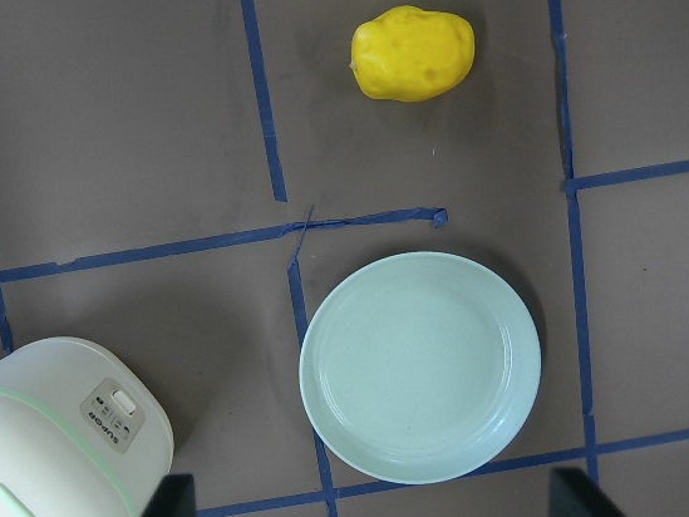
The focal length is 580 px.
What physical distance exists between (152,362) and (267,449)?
0.127 meters

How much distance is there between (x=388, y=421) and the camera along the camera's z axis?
0.504m

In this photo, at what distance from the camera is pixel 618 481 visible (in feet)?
1.762

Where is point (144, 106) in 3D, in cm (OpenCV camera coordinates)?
(-15.8, -12.1, 46.0)

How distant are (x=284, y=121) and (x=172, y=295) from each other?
0.171 m

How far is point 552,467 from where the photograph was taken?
0.530m

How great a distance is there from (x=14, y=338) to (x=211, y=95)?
261mm

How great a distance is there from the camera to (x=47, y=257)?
1.548 feet

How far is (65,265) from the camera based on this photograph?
474 millimetres

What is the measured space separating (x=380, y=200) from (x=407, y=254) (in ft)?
0.166

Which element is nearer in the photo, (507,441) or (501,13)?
(501,13)

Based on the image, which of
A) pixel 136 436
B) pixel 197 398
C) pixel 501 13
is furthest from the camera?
pixel 197 398

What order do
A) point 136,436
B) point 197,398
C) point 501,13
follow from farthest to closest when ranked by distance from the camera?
point 197,398, point 501,13, point 136,436

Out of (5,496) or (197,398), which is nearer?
(5,496)

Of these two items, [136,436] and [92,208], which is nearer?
[136,436]

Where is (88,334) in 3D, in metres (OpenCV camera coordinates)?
(-0.216, 0.064, 0.484)

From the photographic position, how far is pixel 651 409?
1.736 ft

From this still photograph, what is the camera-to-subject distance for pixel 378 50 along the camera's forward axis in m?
0.417

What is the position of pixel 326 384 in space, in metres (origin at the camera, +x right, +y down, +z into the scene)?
(-0.015, 0.106, 0.489)

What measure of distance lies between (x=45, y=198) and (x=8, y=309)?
9.9 centimetres

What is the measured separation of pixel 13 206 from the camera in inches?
18.25

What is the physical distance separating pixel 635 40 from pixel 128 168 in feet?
1.377

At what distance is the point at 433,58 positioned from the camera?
1.371 ft
